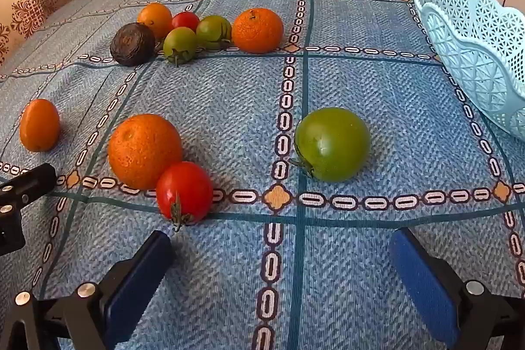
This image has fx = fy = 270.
Tell me whether the green tomato at (x=331, y=139) needs to go down or up in the image to reach the blue patterned cloth at (x=283, y=321).
[A] down
[B] up
A
Does moving the blue patterned cloth at (x=283, y=321) to where the green fruit at (x=213, y=31) is mean moving it farther from the camera or closer to the camera?
[A] farther
[B] closer
A
For grasp planning: is the width of the green tomato at (x=331, y=139) more than 0.078 m?
[A] Yes
[B] No
B
Relative to the photo, should the red tomato at (x=185, y=186) be pushed down or up so it arrives at the green fruit at (x=213, y=31)?
[A] down
[B] up
B
Which direction, right or left, would a robot push the red tomato at (x=185, y=186) to get it to the green tomato at (x=331, y=139)?
[A] right
[B] left
A
Using the blue patterned cloth at (x=283, y=321) as the anchor, say whether the red tomato at (x=185, y=186) is right or left of it in the image.
[A] right
[B] left
B
Pick right or left: which side of the green fruit at (x=213, y=31) is the green tomato at (x=331, y=139) on in the image?
[A] right
[B] left
A
